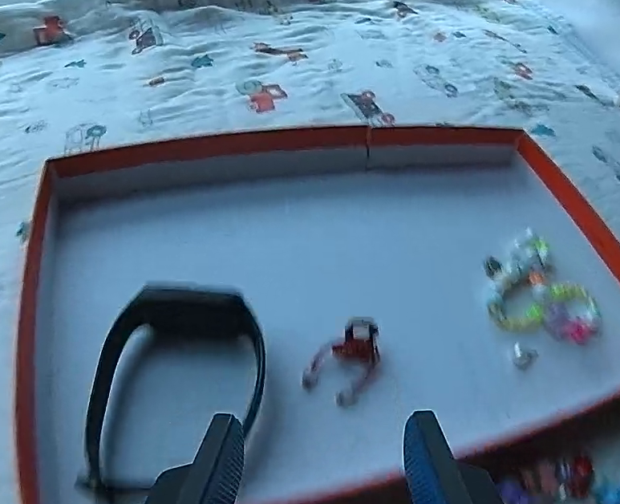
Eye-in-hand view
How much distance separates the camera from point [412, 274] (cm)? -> ~24.4 cm
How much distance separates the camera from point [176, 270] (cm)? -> ~22.8 cm
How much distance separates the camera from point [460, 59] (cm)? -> ~43.7 cm
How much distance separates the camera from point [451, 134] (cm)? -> ~30.0 cm
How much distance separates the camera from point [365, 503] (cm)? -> ~16.4 cm
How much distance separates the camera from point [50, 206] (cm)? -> ~22.9 cm
